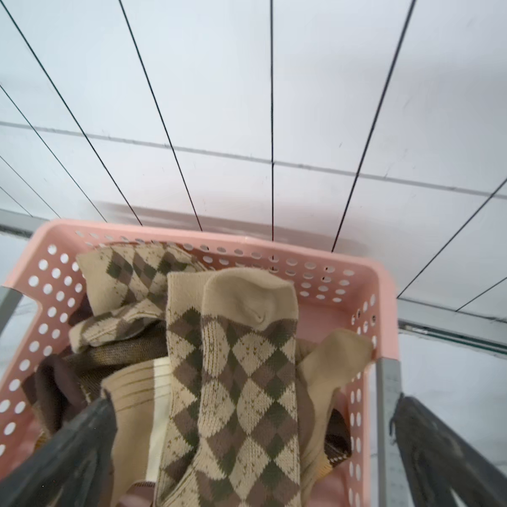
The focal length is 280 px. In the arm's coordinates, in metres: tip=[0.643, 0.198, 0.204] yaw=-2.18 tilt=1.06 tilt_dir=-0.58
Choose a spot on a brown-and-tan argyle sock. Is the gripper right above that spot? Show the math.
Brown-and-tan argyle sock: at (244, 467)
Where the gripper would land: (260, 435)
Offset right in the image ≈ -0.010 m
Offset up in the image ≈ -0.015 m
Image right, in the arm's axes = (cos(yaw), sin(yaw)) = (cos(-2.18), sin(-2.18)) = (-0.572, -0.820)
Image up, in the arm's axes = (-sin(yaw), cos(yaw)) = (0.820, -0.572)
Move = offset right × image right + offset up × image up = -0.010 × (-0.572, -0.820) + (-0.015) × (0.820, -0.572) = (-0.007, 0.017) m
Goal = tip + move = (0.643, 0.198) + (-0.007, 0.017) = (0.636, 0.215) m
Length of the move = √((-0.007)² + 0.017²) = 0.018 m
Lined up (within 0.02 m)? 0.018 < 0.02, so yes
